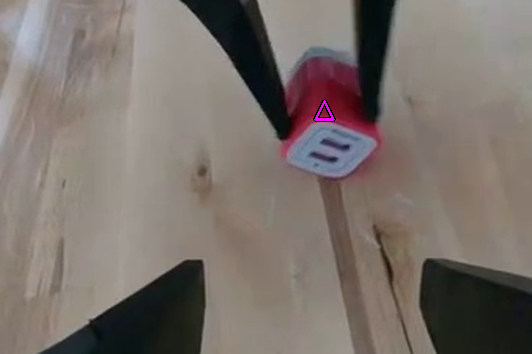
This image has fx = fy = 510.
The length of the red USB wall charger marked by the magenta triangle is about 1.9 inches.
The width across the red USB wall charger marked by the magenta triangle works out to 1.2 inches.
